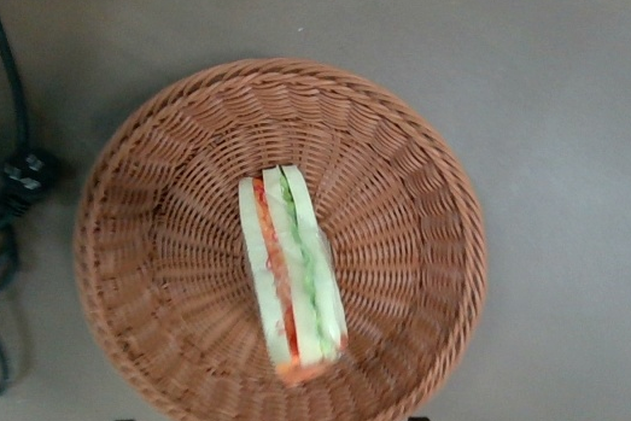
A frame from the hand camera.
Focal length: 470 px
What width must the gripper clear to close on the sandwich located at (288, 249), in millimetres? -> 54 millimetres or so.
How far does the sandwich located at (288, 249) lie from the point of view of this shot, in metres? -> It's roughly 0.318 metres from the lens.
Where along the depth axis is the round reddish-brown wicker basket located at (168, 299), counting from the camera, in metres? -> 0.365 metres, roughly.
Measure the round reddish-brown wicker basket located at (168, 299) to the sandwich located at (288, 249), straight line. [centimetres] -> Somewhere around 11.7 centimetres.
